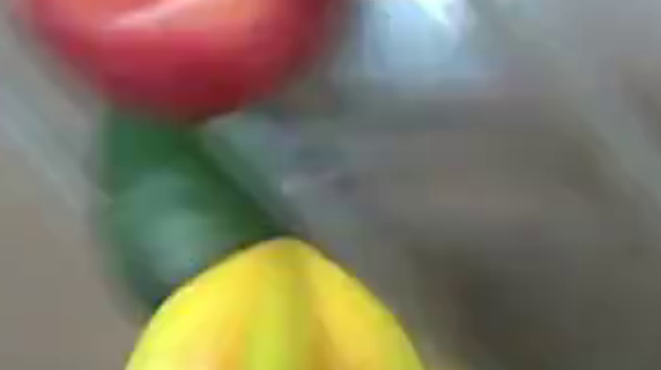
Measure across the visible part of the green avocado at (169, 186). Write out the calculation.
Physical size: about 4.4 cm
Endpoints: (99, 226), (220, 159)
Apparent size = sqrt((220 - 99)^2 + (226 - 159)^2) = 138 px
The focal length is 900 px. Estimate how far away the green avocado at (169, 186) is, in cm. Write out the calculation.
Distance = focal length * physical size / apparent size = 900 * 4.4 / 138 = 28.7 cm
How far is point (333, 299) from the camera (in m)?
0.157
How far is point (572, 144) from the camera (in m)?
0.325
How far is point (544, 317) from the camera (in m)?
0.336
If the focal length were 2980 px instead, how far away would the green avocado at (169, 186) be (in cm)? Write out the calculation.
Distance = focal length * physical size / apparent size = 2980 * 4.4 / 138 = 95.0 cm
